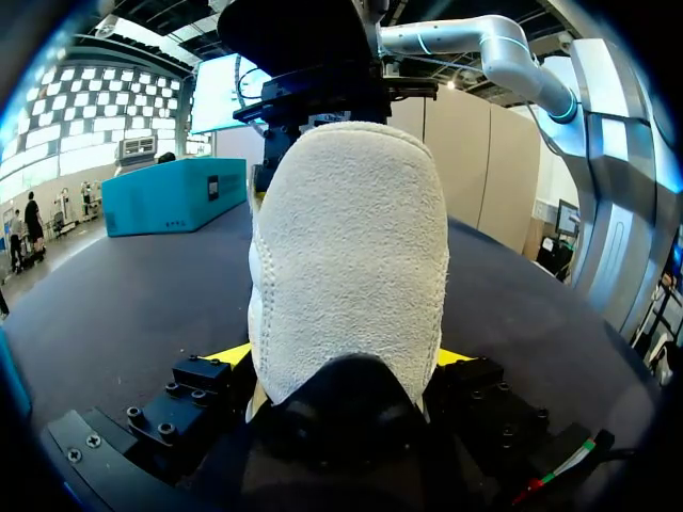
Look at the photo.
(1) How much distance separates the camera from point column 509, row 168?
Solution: 190.7 cm.
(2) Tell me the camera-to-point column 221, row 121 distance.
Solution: 122.1 cm.
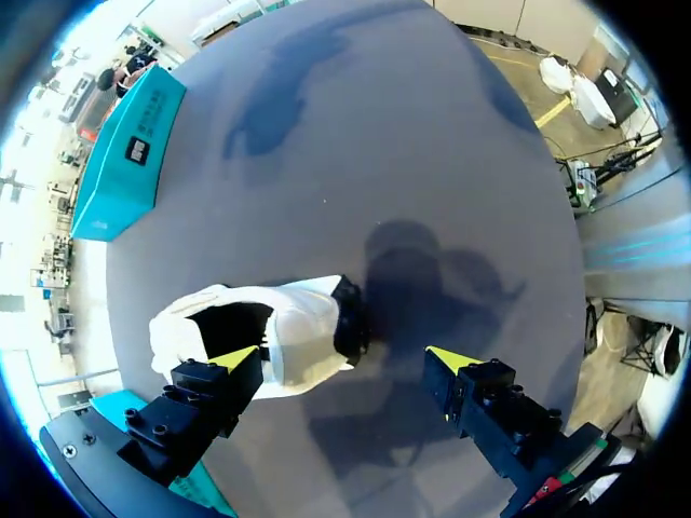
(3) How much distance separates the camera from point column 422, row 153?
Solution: 21.7 cm.
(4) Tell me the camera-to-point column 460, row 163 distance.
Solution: 20.7 cm.
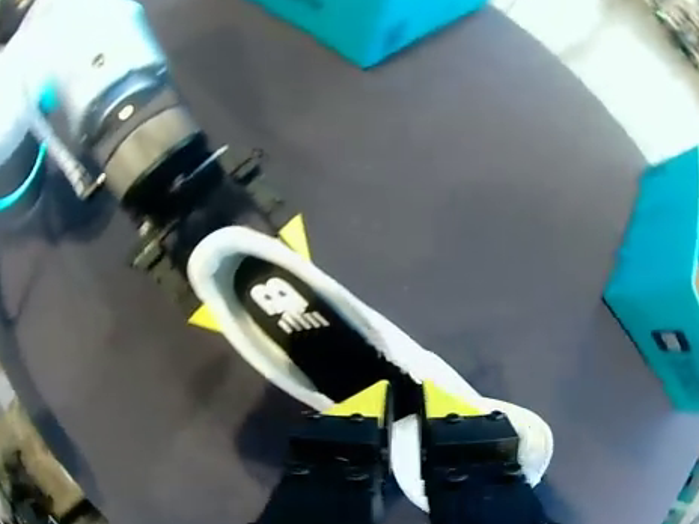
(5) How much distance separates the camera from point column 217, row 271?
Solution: 19.5 cm.
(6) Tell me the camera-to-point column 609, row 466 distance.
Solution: 27.3 cm.
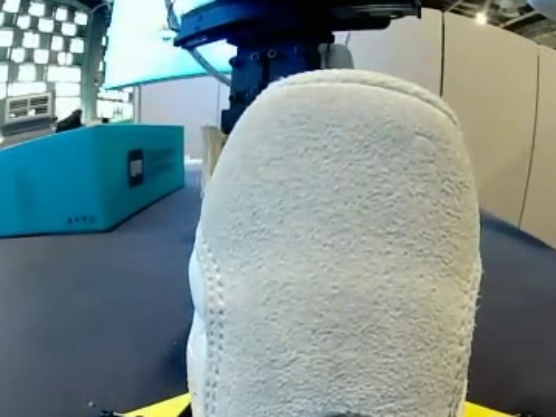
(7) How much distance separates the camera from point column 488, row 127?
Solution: 195.9 cm.
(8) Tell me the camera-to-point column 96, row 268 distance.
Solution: 28.1 cm.
